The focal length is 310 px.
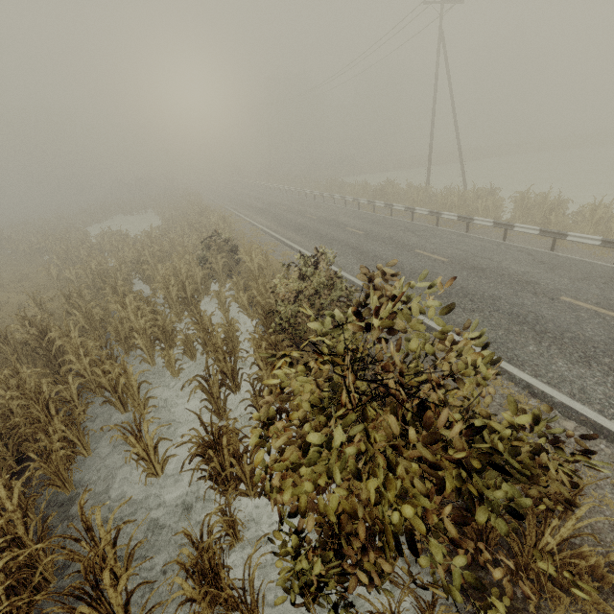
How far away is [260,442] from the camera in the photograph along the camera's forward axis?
368 centimetres

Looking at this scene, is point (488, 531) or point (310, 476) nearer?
point (310, 476)

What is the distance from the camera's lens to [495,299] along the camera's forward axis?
29.7ft

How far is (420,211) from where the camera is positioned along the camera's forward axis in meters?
17.7

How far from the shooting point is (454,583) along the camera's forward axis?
7.96ft

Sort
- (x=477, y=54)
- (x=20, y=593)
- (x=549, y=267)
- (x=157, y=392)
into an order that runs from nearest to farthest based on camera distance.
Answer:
(x=20, y=593)
(x=157, y=392)
(x=549, y=267)
(x=477, y=54)

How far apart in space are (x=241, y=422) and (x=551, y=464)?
5831 millimetres

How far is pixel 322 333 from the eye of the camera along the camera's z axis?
359cm

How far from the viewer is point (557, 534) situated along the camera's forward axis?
3.22 meters

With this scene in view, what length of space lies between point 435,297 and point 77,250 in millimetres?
18972

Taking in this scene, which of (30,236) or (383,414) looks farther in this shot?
(30,236)

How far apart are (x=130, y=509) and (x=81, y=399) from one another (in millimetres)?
3282

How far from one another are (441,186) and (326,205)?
15435mm

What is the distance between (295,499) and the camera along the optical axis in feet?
11.1

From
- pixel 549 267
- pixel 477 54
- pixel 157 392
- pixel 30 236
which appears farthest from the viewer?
pixel 477 54

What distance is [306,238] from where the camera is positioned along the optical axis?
57.8 ft

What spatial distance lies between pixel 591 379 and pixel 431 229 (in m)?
11.7

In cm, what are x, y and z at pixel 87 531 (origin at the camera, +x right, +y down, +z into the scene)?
(-266, 271, 372)

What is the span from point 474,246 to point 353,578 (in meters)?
13.3

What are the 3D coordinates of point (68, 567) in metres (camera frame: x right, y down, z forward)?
(-3.65, 3.98, 4.70)

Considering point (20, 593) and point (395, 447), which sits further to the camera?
point (20, 593)

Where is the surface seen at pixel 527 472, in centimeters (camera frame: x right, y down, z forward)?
(175, 131, 243)

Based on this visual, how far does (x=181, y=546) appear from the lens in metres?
4.83
